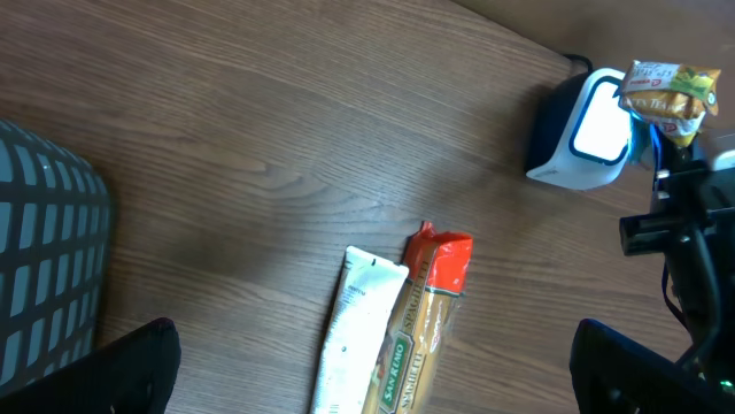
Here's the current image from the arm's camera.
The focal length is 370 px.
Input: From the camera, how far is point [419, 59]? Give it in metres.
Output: approximately 0.426 metres
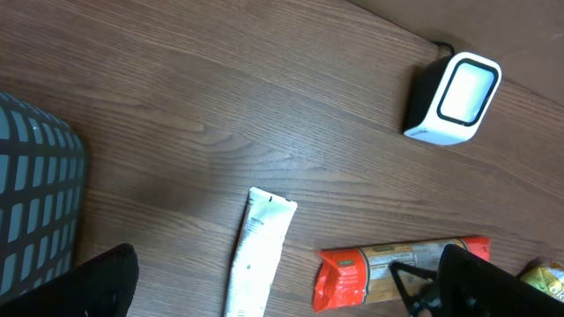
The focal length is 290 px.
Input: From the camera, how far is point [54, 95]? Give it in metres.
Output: approximately 0.347 metres
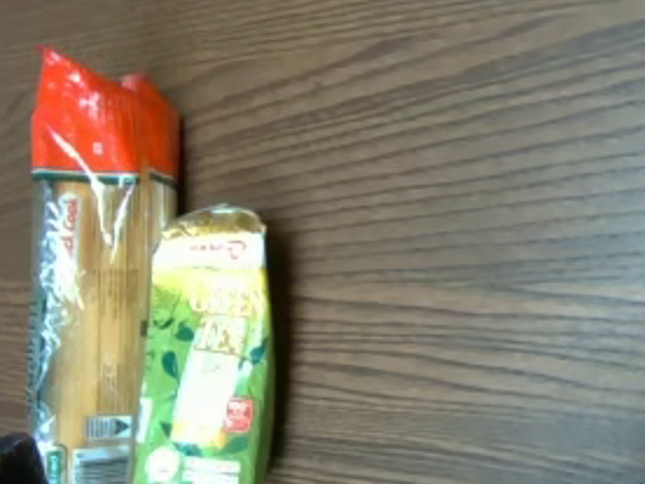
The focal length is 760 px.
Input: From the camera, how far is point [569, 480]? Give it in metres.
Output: approximately 0.307 metres
